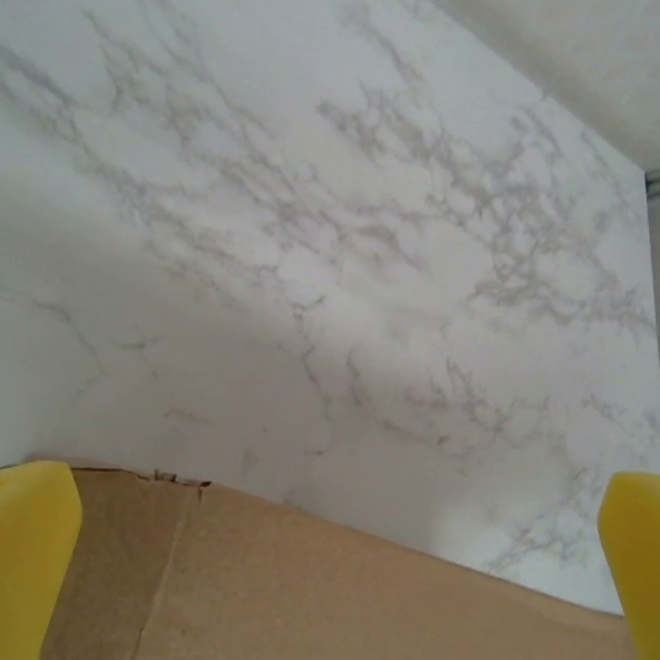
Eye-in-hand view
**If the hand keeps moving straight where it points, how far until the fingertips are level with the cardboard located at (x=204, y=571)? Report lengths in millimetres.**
That'd be 111 mm.

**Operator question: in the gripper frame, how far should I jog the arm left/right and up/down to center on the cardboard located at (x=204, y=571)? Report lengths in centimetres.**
Move the gripper 7.1 cm to the left and 17.5 cm down.

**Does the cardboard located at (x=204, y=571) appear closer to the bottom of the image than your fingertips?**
Yes.

